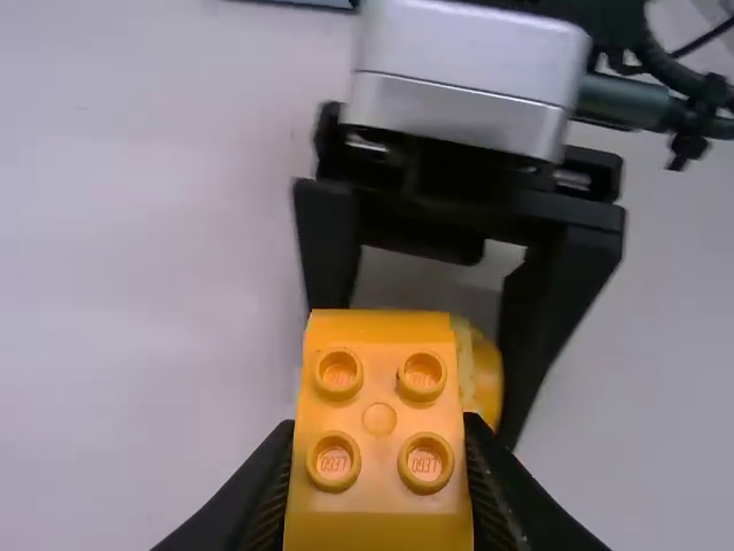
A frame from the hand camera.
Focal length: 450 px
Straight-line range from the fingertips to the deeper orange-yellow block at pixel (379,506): 16 millimetres.
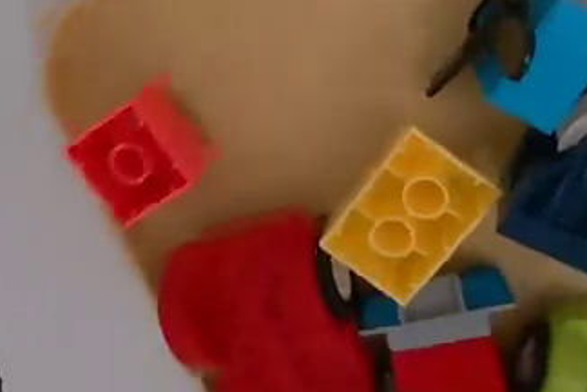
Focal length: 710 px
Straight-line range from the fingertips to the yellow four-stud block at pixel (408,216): 119 millimetres.
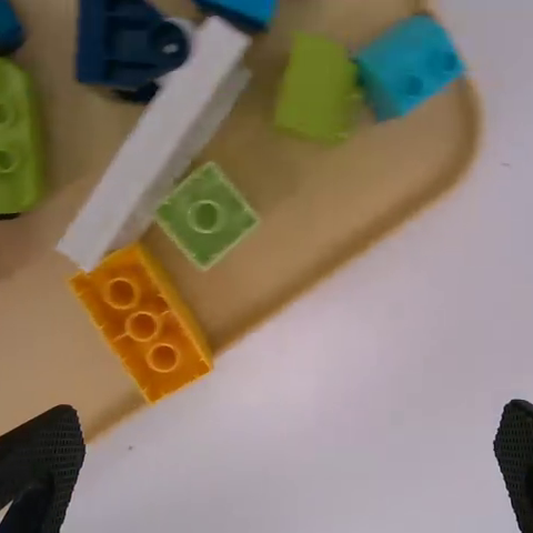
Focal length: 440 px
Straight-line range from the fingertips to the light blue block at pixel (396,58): 144 millimetres.
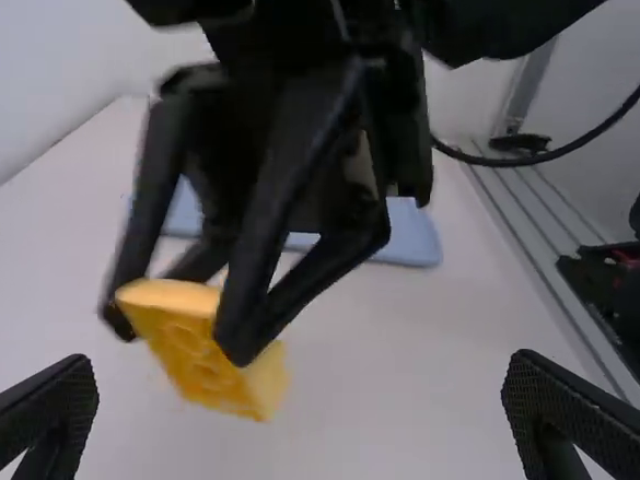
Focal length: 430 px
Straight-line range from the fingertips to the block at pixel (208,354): 26 millimetres.
